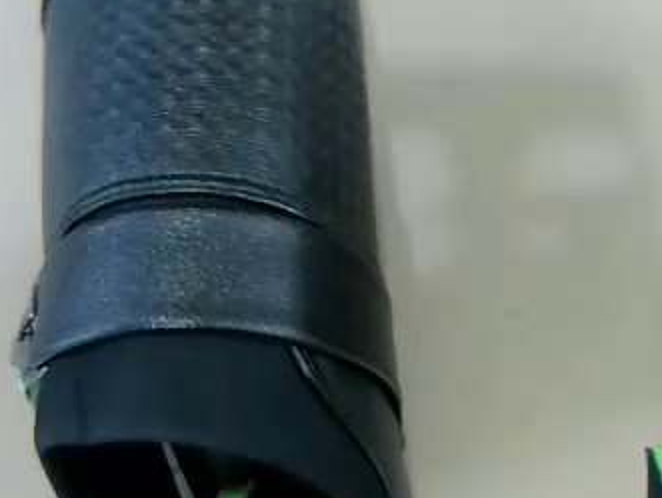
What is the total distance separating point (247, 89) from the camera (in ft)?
0.45

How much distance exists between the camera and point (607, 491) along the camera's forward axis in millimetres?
212

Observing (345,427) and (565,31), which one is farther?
(565,31)

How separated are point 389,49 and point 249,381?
115mm

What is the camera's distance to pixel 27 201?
211 mm

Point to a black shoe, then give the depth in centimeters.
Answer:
(211, 169), 13.0 centimeters

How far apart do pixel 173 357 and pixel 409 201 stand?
0.10 meters

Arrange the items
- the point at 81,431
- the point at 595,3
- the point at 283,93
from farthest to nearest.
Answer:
the point at 595,3 → the point at 283,93 → the point at 81,431

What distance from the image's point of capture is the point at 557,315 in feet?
0.67

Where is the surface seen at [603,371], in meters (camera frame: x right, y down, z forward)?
(0.081, 0.037, 0.205)

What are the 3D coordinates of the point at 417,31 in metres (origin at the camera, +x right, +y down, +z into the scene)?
(0.023, -0.060, 0.194)

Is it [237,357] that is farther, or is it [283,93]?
[283,93]

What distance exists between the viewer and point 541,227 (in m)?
0.20

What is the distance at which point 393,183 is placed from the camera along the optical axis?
0.660ft

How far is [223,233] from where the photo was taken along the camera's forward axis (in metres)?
0.12

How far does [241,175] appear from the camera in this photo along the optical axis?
13.0cm

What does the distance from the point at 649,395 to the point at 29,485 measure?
0.21 metres

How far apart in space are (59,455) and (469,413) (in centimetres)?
12.8
